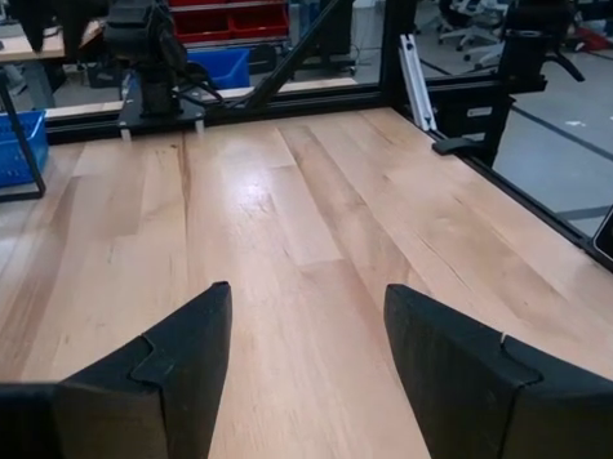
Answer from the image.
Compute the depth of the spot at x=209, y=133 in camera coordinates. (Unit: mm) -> 607 mm
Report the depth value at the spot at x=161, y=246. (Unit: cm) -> 37.8 cm
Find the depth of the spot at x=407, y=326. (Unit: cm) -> 9.4 cm
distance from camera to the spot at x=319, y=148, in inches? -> 22.0 in
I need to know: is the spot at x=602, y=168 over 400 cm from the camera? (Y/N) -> N
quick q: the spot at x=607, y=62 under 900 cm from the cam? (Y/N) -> Y
